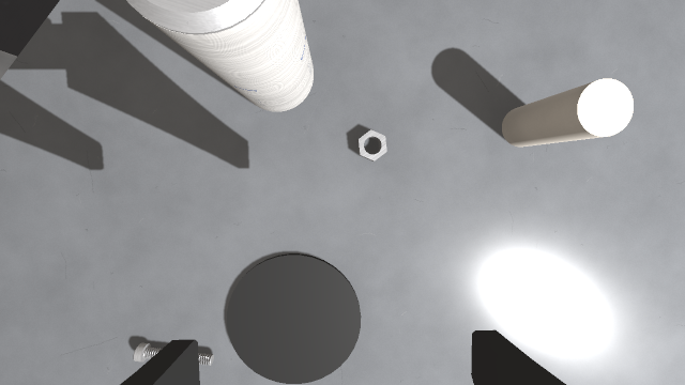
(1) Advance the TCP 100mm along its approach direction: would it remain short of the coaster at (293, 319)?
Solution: yes
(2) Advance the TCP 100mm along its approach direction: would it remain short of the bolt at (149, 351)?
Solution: yes
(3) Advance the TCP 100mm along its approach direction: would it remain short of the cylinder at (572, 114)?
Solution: no
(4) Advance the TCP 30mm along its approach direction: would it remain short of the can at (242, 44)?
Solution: no
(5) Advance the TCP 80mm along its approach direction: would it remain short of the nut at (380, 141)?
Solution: yes
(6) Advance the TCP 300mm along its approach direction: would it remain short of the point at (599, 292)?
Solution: no
